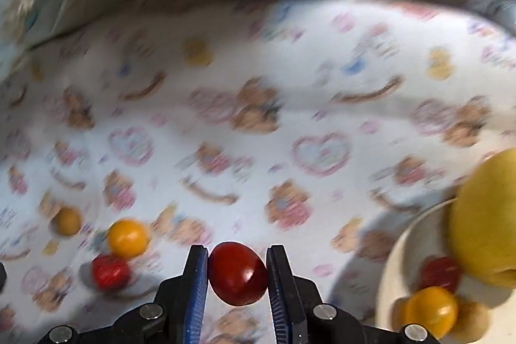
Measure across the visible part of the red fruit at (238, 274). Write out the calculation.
Physical size ≈ 2.6 cm
Edge pixels: (238, 242), (238, 306)
Size in pixels = 306 − 242 = 64 px
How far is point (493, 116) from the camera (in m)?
0.135
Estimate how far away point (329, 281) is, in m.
0.171
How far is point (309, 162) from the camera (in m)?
0.189
